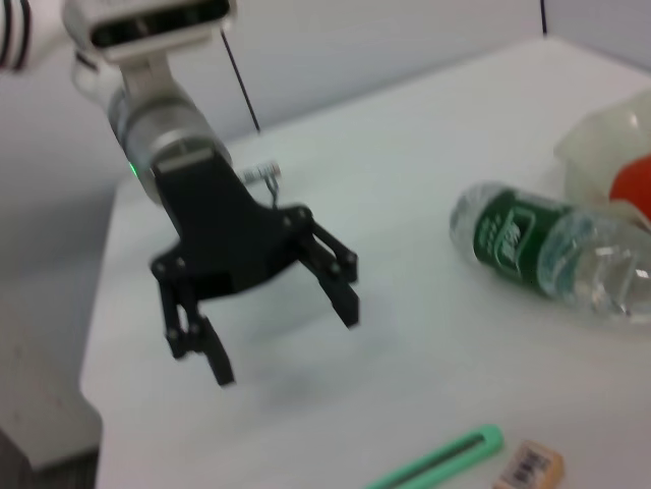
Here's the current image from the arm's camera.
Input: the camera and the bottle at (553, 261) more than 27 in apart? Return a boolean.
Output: false
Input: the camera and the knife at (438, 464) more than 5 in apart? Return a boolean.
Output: true
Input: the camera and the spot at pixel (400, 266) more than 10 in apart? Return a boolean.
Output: true
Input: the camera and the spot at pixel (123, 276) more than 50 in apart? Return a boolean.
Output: false
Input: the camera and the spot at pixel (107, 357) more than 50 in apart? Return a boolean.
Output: false
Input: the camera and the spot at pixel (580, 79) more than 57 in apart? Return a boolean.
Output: false
